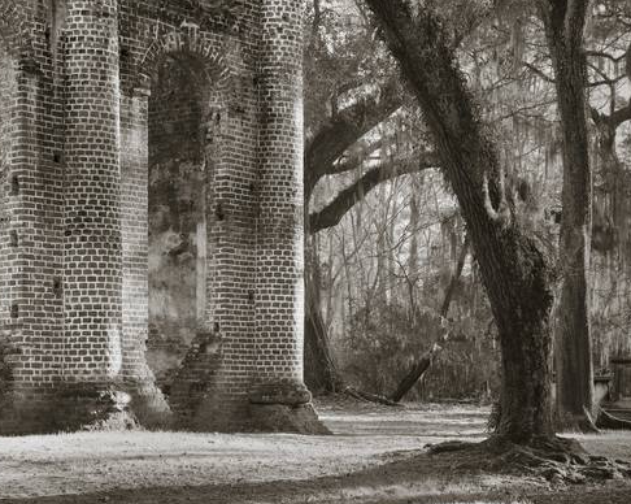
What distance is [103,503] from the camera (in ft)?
33.1

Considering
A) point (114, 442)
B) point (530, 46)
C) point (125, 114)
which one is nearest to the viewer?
point (114, 442)

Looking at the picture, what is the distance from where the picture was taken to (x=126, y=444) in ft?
47.5

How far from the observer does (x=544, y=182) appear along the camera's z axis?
24009 millimetres

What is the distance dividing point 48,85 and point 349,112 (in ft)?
32.9

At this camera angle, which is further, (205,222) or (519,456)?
(205,222)

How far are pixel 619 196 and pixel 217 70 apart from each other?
29.3 ft

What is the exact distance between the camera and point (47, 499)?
1012cm

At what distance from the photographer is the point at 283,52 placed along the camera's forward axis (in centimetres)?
1902

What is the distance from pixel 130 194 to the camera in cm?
1790

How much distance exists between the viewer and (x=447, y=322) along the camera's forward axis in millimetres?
27490

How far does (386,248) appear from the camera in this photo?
4239 cm

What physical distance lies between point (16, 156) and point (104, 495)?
285 inches

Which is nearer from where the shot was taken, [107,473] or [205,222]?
[107,473]

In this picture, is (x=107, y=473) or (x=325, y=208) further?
(x=325, y=208)

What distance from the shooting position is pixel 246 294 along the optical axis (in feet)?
61.8

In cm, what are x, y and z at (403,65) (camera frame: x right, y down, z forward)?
(87, -184, 1241)

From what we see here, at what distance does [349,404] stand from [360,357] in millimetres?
4216

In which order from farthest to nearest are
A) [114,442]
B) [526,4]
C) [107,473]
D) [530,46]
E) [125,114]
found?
[530,46] → [526,4] → [125,114] → [114,442] → [107,473]

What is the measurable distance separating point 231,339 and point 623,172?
9.14 m

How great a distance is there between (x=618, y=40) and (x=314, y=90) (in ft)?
20.1

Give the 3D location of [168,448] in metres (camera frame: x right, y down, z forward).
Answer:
(-1.68, 2.24, 14.31)

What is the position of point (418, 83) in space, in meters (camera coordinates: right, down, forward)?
(1.01, -1.65, 12.33)
